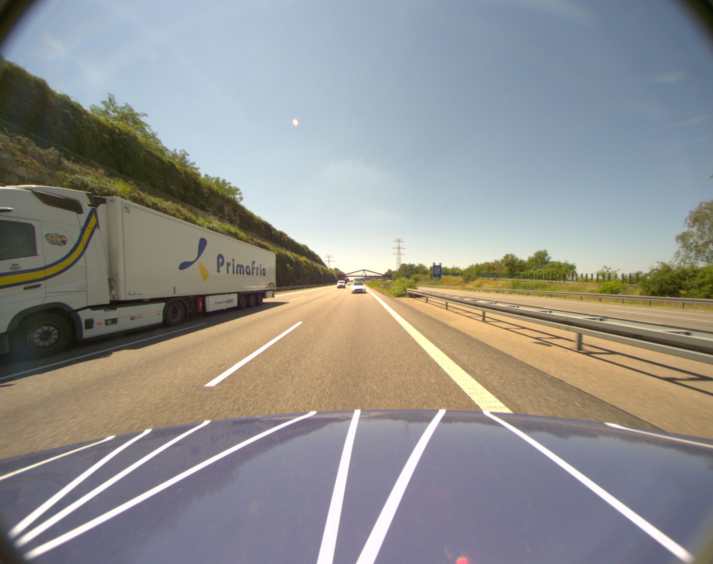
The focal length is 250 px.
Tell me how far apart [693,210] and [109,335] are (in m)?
48.7

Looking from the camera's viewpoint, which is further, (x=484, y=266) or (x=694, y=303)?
(x=484, y=266)

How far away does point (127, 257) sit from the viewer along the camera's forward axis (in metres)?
7.35

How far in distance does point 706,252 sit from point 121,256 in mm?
48411

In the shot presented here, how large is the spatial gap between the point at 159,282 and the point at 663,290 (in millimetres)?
36392

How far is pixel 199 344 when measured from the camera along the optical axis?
690 cm

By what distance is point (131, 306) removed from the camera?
8.97 m

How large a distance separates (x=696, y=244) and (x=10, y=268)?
154 feet

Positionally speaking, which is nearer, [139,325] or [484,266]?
[139,325]

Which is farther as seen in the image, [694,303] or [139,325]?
[694,303]

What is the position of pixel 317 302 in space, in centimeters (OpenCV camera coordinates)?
(-321, 140, 1998)

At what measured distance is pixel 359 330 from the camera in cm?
847

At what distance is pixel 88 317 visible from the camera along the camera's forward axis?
623 cm

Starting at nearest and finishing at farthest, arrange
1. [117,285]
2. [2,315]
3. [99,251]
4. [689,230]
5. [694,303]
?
[2,315]
[99,251]
[117,285]
[694,303]
[689,230]

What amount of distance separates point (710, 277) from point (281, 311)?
32505 millimetres

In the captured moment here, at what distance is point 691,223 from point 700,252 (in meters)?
3.09

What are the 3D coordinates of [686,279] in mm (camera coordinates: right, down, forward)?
(28051, -494, 21373)

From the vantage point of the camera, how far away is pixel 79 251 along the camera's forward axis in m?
6.19

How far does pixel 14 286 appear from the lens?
4981mm

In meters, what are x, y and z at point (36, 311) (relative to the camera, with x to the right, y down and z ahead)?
(-6.82, 0.57, 5.31)

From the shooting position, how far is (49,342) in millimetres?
5526

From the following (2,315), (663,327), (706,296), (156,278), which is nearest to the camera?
(2,315)

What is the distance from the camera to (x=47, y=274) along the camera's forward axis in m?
5.51
